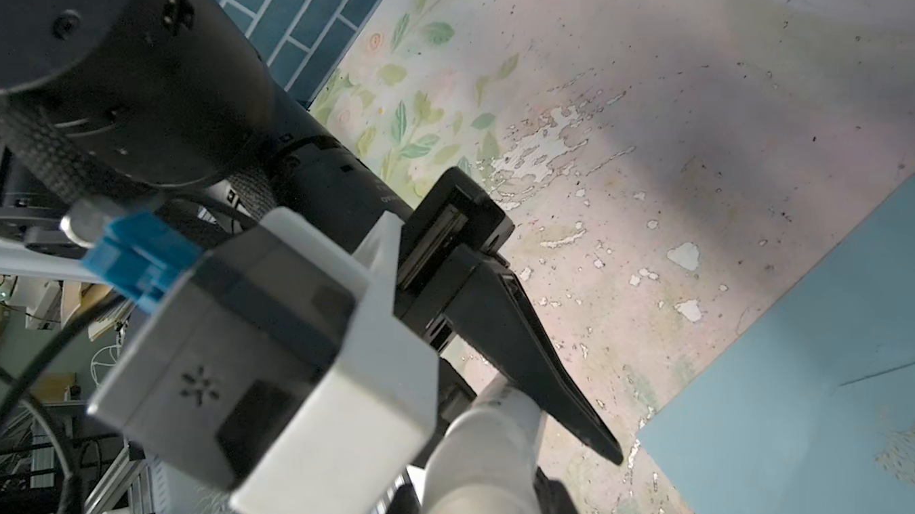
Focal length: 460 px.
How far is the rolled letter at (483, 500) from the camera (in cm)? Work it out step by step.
Actual span ≈ 2.1 cm
Edge pixels: (420, 501), (538, 500)
Span in pixels = √((538 − 420)² + (501 − 500)²) = 118 px
Depth = focal length × actual span ÷ span in pixels = 460 × 2.1 ÷ 118 = 8.2 cm
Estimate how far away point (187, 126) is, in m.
0.132
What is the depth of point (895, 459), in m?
0.243
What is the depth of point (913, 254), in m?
0.255
